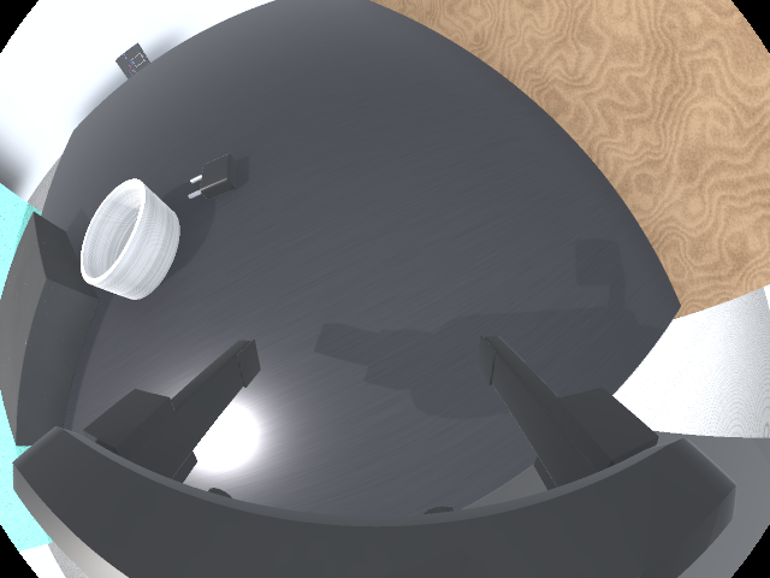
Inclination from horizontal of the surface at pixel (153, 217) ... 89°
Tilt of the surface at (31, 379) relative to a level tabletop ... 90°
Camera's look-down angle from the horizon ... 73°
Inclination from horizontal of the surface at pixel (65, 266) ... 90°
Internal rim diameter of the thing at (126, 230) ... 8.7 centimetres
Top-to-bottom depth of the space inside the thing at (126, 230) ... 4.3 centimetres
